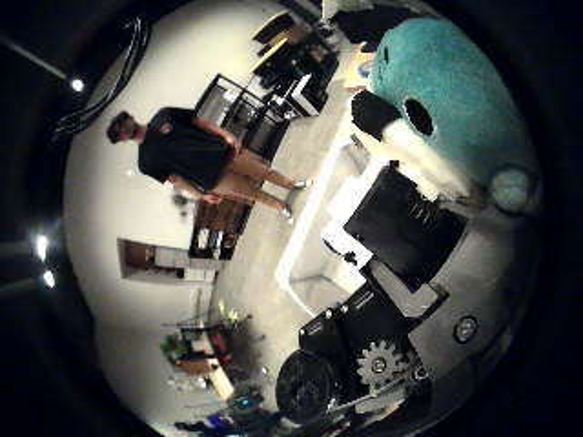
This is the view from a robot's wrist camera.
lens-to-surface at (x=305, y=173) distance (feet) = 5
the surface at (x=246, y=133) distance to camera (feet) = 7
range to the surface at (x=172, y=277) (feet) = 7
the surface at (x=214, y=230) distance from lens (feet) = 7
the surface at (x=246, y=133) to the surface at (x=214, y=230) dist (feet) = 6
